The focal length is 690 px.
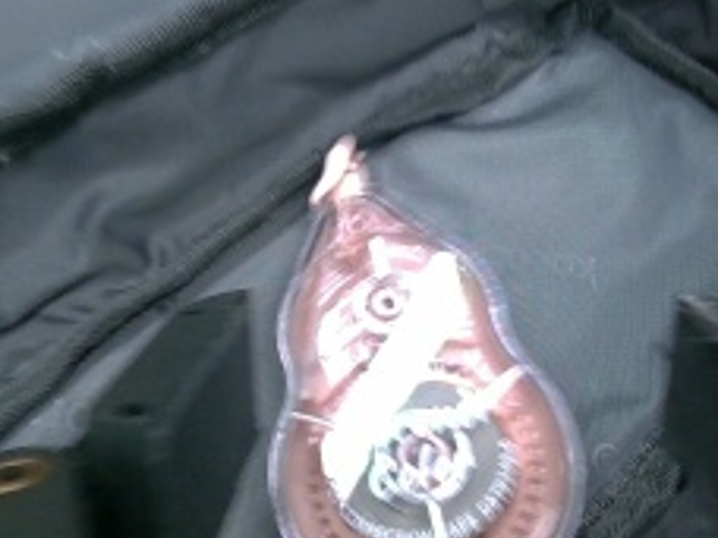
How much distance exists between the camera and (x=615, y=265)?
149 millimetres

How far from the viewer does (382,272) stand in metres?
0.135

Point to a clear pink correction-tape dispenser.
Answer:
[420,432]

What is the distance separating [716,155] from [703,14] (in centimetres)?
3.4

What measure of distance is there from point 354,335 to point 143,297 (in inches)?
1.73

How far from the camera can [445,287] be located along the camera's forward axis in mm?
130

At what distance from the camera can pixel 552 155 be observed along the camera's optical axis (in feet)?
0.532

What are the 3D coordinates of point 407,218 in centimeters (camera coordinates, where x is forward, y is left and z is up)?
(15.3, -1.1, 1.1)

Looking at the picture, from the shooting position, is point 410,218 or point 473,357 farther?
point 410,218

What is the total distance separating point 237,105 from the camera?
0.145 m

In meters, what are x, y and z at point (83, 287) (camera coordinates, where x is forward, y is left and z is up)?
(0.138, 0.054, -0.004)

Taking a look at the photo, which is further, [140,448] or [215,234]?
[215,234]

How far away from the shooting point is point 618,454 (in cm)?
13.0

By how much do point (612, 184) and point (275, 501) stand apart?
10.4 centimetres

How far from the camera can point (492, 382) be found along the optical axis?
12.6 centimetres

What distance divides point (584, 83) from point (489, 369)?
3.41 inches

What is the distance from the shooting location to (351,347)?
0.404 ft
